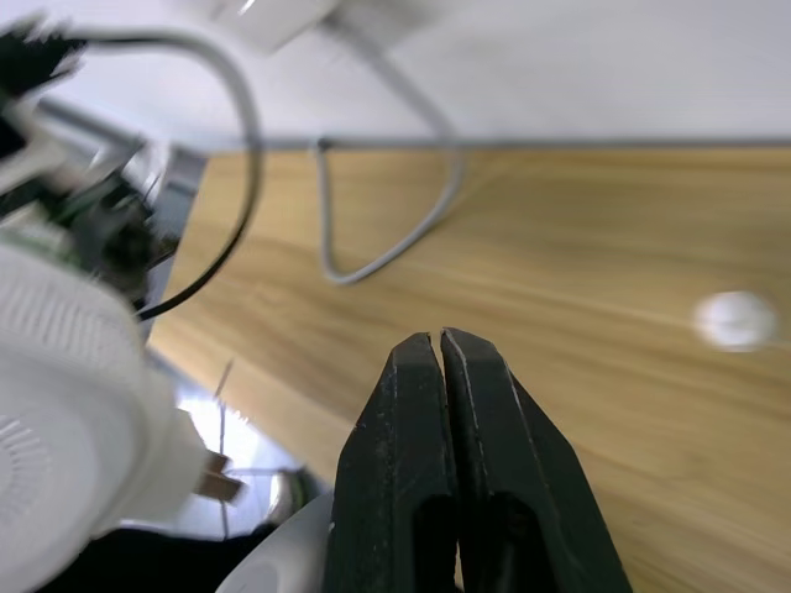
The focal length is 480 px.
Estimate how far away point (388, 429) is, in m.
0.07
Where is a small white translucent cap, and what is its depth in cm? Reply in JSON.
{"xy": [737, 321], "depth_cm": 23.9}
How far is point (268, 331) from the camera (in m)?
0.54
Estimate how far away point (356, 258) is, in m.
0.46
